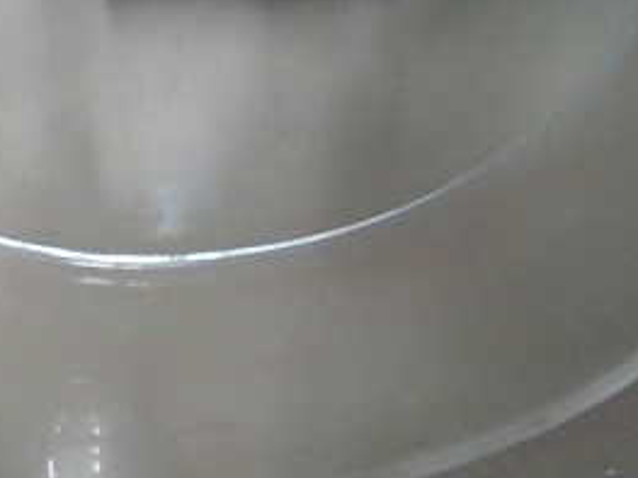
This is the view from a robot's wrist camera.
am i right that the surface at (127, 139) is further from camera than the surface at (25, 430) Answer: Yes
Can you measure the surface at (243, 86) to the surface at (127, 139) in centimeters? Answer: About 2.4 cm
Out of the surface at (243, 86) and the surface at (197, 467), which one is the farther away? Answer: The surface at (243, 86)
